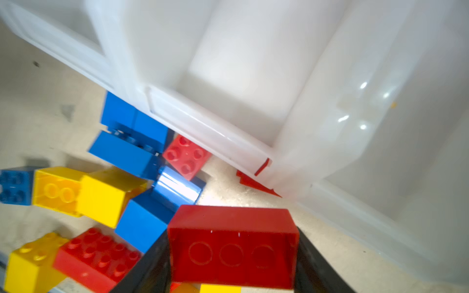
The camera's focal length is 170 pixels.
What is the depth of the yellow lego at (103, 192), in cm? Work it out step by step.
True span ≈ 4.2 cm
Opposite edges: (81, 182), (127, 203)
Span in the image = √((127 - 81)² + (203 - 182)²) = 51 px
Distance from the camera = focal length · true span / span in the image = 170 · 4.2 / 51 = 14.0 cm
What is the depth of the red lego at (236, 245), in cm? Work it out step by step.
True span ≈ 5.9 cm
Opposite edges: (169, 242), (297, 249)
Span in the image = √((297 - 169)² + (249 - 242)²) = 128 px
Distance from the camera = focal length · true span / span in the image = 170 · 5.9 / 128 = 7.8 cm
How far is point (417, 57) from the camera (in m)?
0.07
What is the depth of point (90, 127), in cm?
17.0
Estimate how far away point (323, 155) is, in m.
0.08
